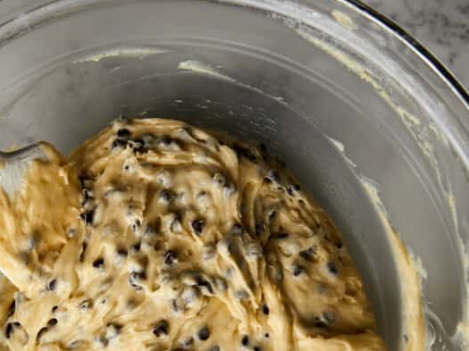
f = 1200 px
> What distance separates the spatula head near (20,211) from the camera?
Close to 43.4 cm.
